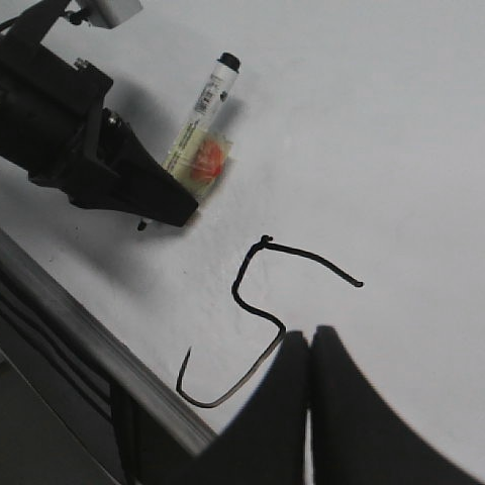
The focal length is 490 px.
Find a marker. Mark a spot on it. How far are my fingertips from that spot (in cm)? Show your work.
Where the fingertips would meet: pixel (315, 366), depth ≈ 11.7 cm
Marker: pixel (214, 93), depth ≈ 32.4 cm
Ahead = object depth − fingertip depth = 32.4 − 11.7 = 20.7 cm
Right of the fingertips ≈ -6.4 cm
Down from the fingertips ≈ -12.2 cm
Straight-line distance = √(ahead² + right² + down²) = √(20.7² + (-6.4)² + (-12.2)²) = 24.9 cm
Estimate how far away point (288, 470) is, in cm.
6.3
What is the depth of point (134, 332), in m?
0.34
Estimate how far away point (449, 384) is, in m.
0.27
